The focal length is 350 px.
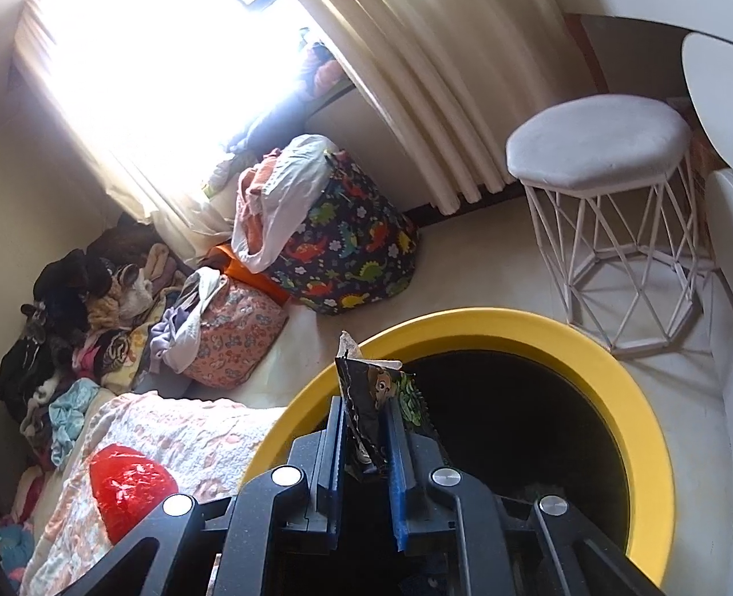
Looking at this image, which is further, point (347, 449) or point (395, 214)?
point (395, 214)

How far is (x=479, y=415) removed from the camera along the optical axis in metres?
0.231

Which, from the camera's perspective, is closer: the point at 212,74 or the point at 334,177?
the point at 334,177

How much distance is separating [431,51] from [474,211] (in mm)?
630

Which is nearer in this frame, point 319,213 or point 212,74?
point 319,213

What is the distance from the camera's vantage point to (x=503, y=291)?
948 mm

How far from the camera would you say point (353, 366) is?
0.342ft

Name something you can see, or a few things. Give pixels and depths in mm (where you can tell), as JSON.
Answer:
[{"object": "dinosaur-print hamper", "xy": [348, 250], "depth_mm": 1102}, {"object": "white wire stool", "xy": [603, 147]}, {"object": "floral bag", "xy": [234, 330], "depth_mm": 1403}, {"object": "dark printed snack wrapper", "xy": [365, 399], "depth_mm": 102}]

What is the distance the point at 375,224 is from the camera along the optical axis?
1141mm

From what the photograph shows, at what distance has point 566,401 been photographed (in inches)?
6.53

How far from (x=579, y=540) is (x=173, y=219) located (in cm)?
188.4

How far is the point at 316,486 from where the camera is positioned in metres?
0.075

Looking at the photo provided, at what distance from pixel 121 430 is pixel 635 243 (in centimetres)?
126.8

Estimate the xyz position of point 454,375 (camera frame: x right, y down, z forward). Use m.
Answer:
(0.061, 0.053, 0.234)

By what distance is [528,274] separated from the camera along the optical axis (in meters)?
0.926

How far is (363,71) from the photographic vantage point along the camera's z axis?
2.879 ft

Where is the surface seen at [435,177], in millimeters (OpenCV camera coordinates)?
(222, -391, 1072)

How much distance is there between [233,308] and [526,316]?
1415 mm
